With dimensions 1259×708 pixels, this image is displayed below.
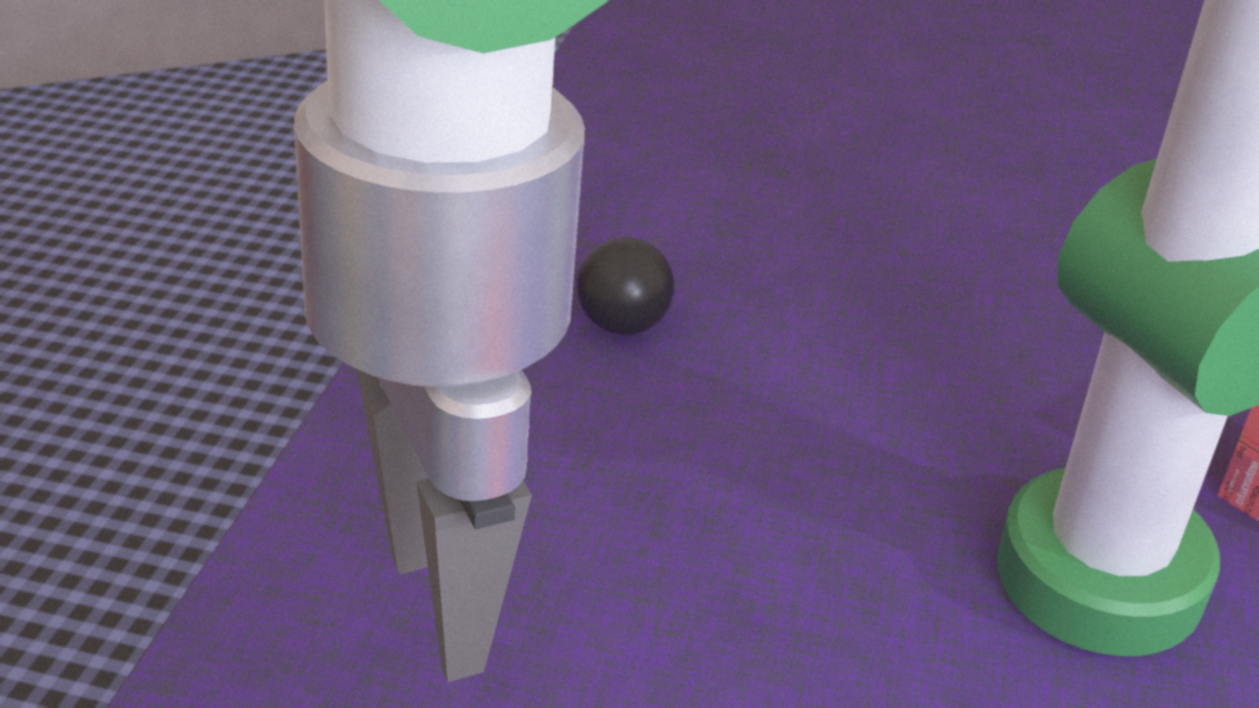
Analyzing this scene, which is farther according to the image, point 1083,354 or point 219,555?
point 1083,354

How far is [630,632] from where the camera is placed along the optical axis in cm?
64.0

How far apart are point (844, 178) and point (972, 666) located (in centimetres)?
41.9

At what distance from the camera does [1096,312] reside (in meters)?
0.564

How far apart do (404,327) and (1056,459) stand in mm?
482

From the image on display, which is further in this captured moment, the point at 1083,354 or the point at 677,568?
the point at 1083,354

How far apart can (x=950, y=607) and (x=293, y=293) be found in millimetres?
1603

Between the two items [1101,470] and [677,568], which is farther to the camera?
[677,568]

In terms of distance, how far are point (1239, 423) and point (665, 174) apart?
15.78 inches

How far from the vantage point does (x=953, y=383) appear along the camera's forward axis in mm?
783

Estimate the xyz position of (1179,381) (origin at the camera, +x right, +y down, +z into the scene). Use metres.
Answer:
(0.212, 0.010, 0.532)

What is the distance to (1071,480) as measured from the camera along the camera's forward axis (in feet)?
2.040

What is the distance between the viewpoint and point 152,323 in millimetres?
2039

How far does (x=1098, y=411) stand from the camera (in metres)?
0.591

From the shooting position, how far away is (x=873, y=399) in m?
0.771

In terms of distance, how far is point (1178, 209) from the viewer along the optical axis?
1.697 feet

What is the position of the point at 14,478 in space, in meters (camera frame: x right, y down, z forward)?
(-0.791, 0.160, 1.781)
